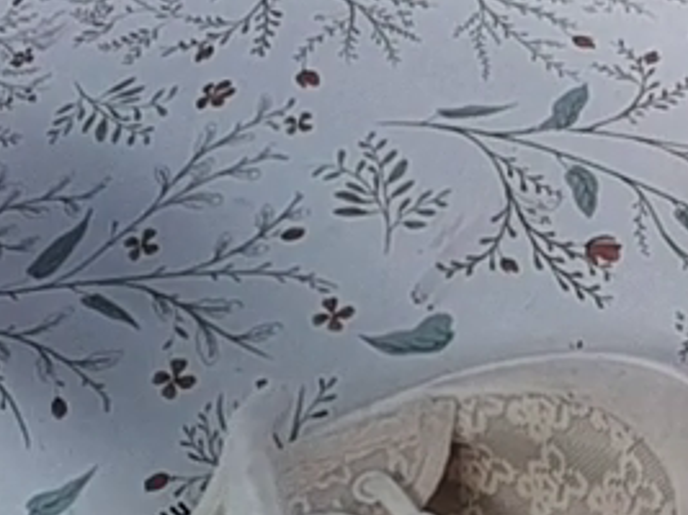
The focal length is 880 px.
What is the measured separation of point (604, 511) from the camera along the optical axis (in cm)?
17.3

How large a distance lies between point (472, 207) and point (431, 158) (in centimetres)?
2.8

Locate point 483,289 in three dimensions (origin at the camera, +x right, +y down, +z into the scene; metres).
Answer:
(0.043, 0.010, 0.271)

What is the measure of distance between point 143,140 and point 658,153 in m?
0.200

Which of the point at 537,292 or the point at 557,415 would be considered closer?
the point at 557,415

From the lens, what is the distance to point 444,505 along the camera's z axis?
0.608 feet

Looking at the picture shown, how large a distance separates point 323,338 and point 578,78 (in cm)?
14.2

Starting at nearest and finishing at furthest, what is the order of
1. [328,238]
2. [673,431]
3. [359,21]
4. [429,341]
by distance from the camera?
[673,431] < [429,341] < [328,238] < [359,21]

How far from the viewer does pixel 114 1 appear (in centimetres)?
43.0

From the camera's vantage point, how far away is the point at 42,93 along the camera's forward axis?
39.4 centimetres

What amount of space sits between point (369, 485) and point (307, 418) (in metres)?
0.074

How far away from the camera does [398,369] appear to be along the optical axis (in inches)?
10.21

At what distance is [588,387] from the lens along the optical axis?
0.187 metres

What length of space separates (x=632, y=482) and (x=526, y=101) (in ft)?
0.587

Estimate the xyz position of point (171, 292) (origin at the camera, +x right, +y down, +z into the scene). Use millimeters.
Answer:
(-59, 11, 298)

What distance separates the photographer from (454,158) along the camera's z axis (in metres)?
0.307

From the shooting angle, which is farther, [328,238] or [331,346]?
[328,238]

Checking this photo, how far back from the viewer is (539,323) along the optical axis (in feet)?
0.849

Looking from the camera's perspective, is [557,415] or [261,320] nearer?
[557,415]

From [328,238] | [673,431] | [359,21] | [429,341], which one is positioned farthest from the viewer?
[359,21]

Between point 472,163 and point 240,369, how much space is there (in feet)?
0.353

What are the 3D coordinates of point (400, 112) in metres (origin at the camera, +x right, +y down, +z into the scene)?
(0.021, -0.055, 0.329)

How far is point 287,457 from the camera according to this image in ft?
0.644
